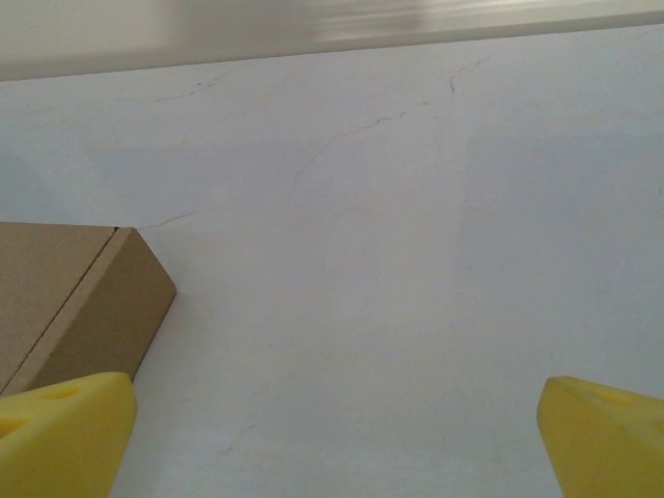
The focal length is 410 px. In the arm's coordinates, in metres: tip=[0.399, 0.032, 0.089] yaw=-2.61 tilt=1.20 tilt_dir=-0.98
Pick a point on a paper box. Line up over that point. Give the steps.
Paper box: at (78, 301)
Going straight down, the gripper lands at: (365, 474)
Error right in the picture ~ -0.111 m
Error up in the picture ~ 0.055 m
Picture right, in the arm's axes = (cos(yaw), sin(yaw)) = (cos(-2.61), sin(-2.61)) = (-0.862, -0.507)
Picture up, in the arm's axes = (-sin(yaw), cos(yaw)) = (0.507, -0.862)
Move = error right * picture right + error up * picture up = -0.111 * (-0.862, -0.507) + 0.055 * (0.507, -0.862) = (0.124, 0.009) m
Goal = tip + move = (0.399, 0.032) + (0.124, 0.009) = (0.523, 0.041) m
Distance to move = sqrt(0.124**2 + 0.009**2) = 0.124 m
Lined up before moving (within 0.02 m)? 0.124 >= 0.02, so no
